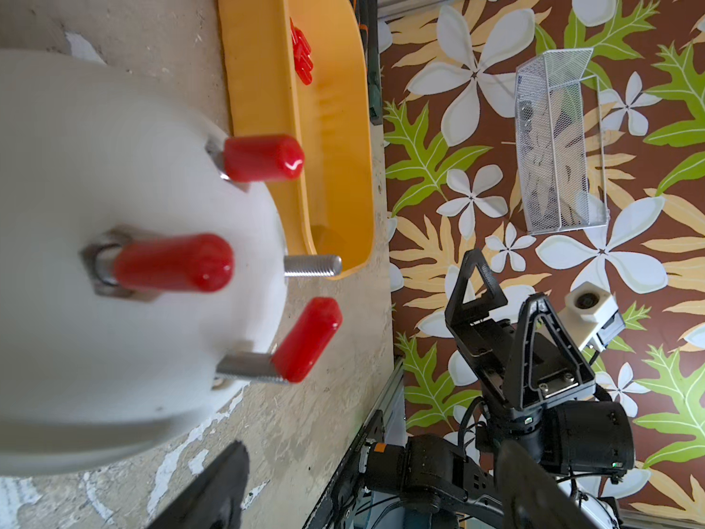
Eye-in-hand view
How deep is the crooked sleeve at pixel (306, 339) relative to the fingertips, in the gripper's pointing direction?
1.2 cm
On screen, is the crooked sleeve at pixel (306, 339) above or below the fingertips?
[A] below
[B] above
B
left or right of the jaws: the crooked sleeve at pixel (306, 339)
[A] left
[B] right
A
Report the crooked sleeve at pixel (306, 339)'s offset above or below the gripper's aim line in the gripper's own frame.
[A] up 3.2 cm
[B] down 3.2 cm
A
